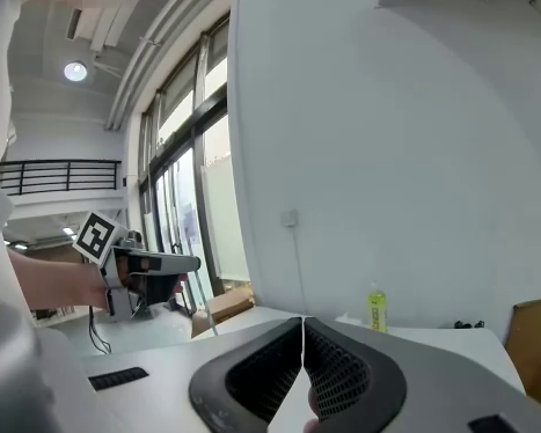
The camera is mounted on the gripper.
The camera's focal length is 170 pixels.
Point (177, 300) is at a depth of 2589 millimetres.
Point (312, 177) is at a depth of 836 millimetres.
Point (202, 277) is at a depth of 2014 millimetres.
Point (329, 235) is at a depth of 788 millimetres.
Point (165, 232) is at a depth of 2629 millimetres.
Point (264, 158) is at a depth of 1013 millimetres.
